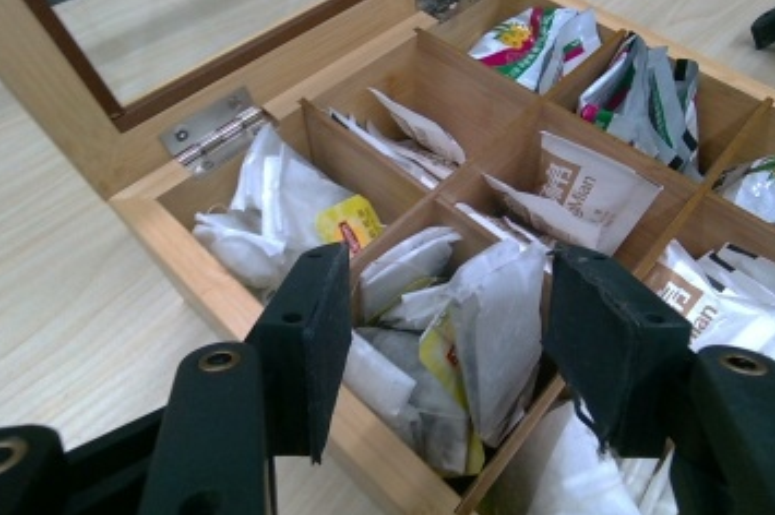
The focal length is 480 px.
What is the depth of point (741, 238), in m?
0.171
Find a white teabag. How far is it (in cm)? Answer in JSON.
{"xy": [494, 284], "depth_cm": 12.5}
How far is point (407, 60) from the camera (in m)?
0.224
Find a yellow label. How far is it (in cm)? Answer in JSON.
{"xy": [346, 221], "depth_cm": 17.5}
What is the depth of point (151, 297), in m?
0.225
